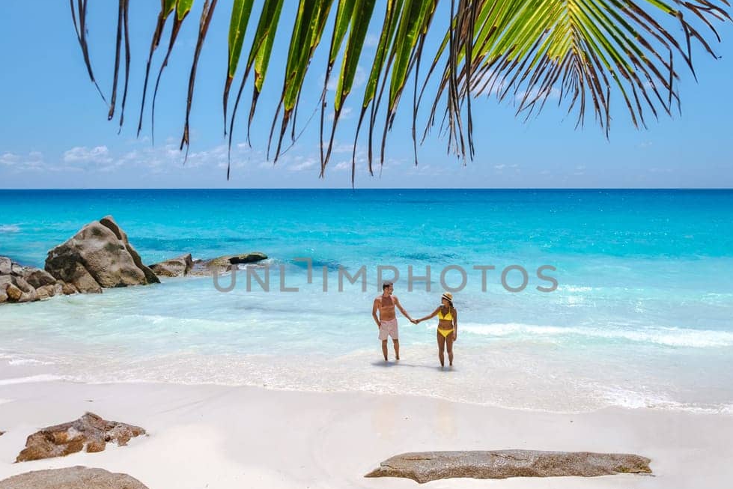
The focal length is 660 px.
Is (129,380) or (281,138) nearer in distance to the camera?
(281,138)

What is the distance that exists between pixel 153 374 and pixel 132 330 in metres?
3.96

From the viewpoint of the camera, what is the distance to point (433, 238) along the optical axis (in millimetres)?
44250

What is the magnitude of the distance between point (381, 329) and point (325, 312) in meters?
5.33

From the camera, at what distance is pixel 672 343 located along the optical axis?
41.5ft

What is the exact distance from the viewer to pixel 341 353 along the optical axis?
39.4 feet

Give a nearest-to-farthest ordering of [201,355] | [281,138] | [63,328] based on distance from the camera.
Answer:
[281,138] → [201,355] → [63,328]

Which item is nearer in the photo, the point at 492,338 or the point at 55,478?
the point at 55,478

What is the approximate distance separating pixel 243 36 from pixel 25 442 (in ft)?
24.1

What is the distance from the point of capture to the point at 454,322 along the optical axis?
35.7 ft

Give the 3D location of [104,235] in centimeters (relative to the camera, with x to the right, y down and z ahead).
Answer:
(-817, -26, 2087)

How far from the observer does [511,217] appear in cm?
6954

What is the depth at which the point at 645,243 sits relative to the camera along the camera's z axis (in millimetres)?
39049

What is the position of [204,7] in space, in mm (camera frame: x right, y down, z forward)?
(-194, -284, 815)

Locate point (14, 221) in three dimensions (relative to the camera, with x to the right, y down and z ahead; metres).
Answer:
(-34.44, -2.19, 65.80)

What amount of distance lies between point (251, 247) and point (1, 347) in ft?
83.6

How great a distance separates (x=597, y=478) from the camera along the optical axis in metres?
6.21

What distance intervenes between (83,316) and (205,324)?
10.7 feet

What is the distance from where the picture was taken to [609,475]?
6.30 m

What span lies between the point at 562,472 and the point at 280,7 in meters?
6.24

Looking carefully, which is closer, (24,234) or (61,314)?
(61,314)

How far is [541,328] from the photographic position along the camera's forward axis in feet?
46.6

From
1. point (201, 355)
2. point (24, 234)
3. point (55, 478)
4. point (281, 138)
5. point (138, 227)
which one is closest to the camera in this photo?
point (281, 138)
